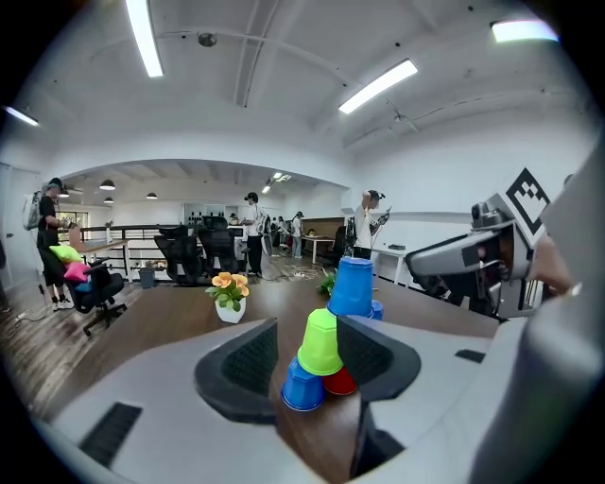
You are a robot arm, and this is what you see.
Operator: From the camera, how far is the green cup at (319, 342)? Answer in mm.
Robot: 163 mm
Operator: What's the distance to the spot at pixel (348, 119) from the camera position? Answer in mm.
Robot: 2257 mm
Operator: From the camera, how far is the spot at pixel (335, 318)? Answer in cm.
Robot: 18.1 cm
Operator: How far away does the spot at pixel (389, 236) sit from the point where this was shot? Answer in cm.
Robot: 264.8 cm
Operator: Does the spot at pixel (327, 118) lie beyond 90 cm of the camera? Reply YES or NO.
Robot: YES
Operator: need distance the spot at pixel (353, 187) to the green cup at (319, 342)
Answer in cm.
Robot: 368.3 cm
